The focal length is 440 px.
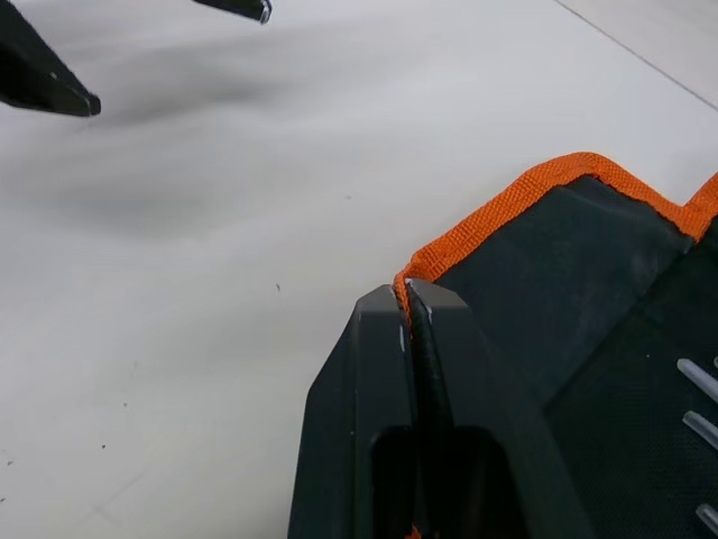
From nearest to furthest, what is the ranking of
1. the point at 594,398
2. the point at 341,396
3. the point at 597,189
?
the point at 341,396 < the point at 594,398 < the point at 597,189

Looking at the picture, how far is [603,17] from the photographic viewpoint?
0.239 metres

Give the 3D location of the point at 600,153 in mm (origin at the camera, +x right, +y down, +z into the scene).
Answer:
(84, -39, 153)

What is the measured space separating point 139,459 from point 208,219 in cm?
7.4

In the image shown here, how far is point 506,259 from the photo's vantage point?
128 millimetres

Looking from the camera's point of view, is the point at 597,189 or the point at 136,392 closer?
the point at 136,392

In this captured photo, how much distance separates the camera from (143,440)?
0.320ft

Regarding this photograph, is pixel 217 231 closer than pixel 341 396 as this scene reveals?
No

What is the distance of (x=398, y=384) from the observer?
0.061 meters

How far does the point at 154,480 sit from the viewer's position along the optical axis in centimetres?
9.3

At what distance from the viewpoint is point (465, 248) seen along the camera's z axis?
0.128m

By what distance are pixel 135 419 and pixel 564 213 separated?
13.4 centimetres

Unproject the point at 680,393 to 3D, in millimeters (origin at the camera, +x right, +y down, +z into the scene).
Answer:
(86, 35, 118)

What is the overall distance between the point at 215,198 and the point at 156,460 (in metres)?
0.084

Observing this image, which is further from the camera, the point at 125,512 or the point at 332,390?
the point at 125,512

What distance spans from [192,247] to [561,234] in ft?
0.373

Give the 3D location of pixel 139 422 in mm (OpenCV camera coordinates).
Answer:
(-50, 36, 100)

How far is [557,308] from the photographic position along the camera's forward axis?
0.406ft

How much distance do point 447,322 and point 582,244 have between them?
86mm

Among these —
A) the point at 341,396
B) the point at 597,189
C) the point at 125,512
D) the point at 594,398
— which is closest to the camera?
the point at 341,396

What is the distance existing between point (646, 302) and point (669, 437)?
3.9 cm

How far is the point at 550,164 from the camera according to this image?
0.490ft

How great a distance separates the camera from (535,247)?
132 millimetres
